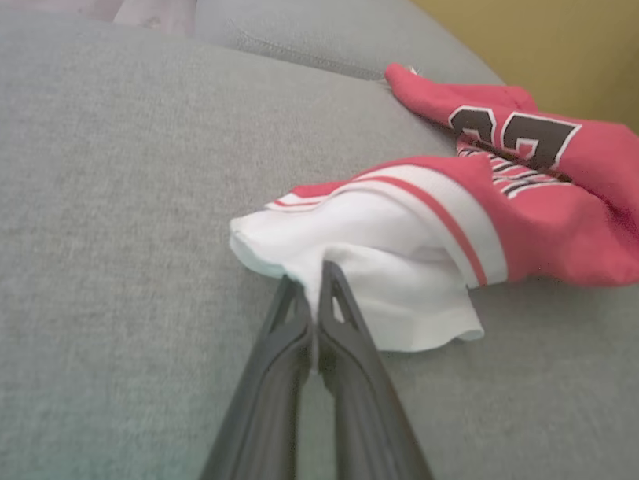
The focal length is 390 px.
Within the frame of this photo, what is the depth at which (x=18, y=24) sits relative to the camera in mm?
250

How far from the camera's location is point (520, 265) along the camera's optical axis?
152 millimetres

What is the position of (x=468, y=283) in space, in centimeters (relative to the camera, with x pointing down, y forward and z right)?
(1.7, 14.7, 5.7)

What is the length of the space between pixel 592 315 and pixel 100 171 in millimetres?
256

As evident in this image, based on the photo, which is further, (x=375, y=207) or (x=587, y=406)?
(x=587, y=406)

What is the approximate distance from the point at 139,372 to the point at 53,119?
137mm

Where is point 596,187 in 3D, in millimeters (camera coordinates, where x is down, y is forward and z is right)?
(-28, 201, 146)

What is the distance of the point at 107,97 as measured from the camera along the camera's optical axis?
0.676 ft

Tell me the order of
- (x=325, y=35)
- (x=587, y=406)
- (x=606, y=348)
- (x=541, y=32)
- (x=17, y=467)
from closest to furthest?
(x=17, y=467), (x=587, y=406), (x=606, y=348), (x=325, y=35), (x=541, y=32)

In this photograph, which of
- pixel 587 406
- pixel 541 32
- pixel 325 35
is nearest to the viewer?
pixel 587 406

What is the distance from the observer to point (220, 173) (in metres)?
0.19

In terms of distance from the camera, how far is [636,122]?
0.67 meters

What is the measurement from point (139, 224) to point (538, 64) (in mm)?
836

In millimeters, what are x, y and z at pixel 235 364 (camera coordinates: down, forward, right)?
(42, 127, -28)

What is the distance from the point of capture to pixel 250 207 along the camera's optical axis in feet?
0.58

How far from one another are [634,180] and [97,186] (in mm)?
254

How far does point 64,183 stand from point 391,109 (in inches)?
9.82

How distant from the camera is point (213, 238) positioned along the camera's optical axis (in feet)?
0.52

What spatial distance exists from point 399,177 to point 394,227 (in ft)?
0.06

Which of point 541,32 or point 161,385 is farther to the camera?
point 541,32

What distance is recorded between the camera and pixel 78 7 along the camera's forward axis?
1.21m

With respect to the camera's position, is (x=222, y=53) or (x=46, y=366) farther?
(x=222, y=53)

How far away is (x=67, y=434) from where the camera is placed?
100 mm
